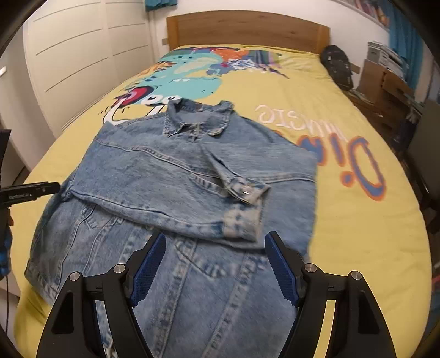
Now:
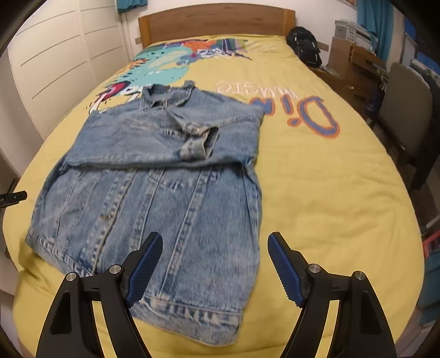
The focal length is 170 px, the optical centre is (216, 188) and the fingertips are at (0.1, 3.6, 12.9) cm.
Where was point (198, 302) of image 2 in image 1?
out of view
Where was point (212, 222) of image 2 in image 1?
[256, 322]
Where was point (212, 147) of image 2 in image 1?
[263, 220]
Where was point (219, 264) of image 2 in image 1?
out of view
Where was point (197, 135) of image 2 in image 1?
[247, 203]
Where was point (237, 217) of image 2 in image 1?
[284, 319]
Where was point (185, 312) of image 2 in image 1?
out of view
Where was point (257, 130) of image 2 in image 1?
[315, 195]
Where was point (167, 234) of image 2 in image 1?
[201, 328]
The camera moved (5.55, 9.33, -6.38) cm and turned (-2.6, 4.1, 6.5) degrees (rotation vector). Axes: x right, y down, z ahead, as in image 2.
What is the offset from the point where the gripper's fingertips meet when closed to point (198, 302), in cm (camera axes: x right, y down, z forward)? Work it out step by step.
Same point in image 1: out of view, so can't triangulate
Depth by eye ≈ 15.9 cm
Right of the camera ≈ -2.1 cm
Down from the camera ≈ 12.7 cm
Offset = (right, down, depth) − fingertips = (-2.1, 12.7, 15.9) − (0.1, 3.6, 12.9) = (-2.2, 9.1, 3.0) cm
Would the fingertips close on that exact spot? no
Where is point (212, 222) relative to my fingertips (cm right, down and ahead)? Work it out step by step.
Same point in image 1: (256, 322)
Lens distortion: too large to triangulate
Depth by eye ≈ 21.6 cm
Right of the camera = (x − centre x) × depth ÷ focal length = (212 − 216) × 21.6 ÷ 170 = -0.5 cm
Down from the camera = (y − centre y) × depth ÷ focal length = (222 − 188) × 21.6 ÷ 170 = 4.3 cm
Offset = (right, down, depth) − fingertips = (-0.5, 4.3, 21.6) − (0.1, 3.6, 12.9) = (-0.6, 0.7, 8.7) cm
Would the fingertips close on that exact spot? no
